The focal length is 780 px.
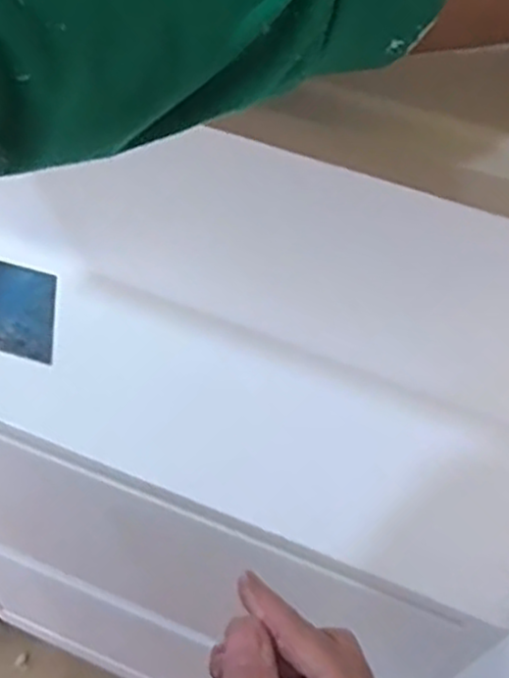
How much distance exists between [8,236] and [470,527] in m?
0.50

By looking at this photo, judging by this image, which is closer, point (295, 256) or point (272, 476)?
point (272, 476)

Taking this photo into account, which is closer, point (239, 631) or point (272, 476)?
point (239, 631)

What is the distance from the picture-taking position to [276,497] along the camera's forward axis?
67.2 centimetres

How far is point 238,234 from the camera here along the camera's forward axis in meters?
0.80

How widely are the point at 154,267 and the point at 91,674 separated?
1.15 metres

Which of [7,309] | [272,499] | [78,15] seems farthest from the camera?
[7,309]

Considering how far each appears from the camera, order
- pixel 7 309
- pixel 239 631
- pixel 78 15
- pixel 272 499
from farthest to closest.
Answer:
pixel 7 309
pixel 272 499
pixel 239 631
pixel 78 15

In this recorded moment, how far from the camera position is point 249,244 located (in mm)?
798

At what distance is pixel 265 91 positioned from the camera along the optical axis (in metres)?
0.25

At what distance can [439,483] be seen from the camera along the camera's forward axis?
676 mm

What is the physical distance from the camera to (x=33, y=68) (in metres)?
0.21

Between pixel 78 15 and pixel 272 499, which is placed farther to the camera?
pixel 272 499

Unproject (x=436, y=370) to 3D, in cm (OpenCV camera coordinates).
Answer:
(17.7, 3.1, 77.5)

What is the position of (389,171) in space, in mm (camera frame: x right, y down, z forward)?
(58, -71, 333)

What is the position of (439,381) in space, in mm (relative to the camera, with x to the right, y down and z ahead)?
(179, 41, 771)

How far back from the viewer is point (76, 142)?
0.823 feet

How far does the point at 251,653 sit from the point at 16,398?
17.83 inches

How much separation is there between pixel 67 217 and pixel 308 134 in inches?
19.08

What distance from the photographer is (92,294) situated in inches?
30.50

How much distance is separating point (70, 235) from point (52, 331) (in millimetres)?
102

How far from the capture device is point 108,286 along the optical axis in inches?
30.98
